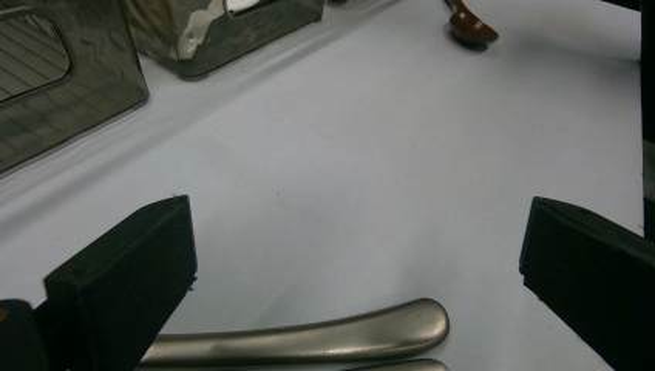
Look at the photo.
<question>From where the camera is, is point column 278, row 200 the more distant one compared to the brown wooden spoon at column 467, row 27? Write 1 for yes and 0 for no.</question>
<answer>0</answer>
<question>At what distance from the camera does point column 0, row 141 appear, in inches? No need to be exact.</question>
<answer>6in.</answer>
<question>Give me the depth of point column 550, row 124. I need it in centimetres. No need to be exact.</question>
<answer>24cm.</answer>
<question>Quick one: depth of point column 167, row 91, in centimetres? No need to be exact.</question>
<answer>20cm.</answer>
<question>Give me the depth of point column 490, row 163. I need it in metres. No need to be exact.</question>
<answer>0.20m.</answer>
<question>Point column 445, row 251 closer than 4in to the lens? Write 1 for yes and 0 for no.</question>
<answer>0</answer>
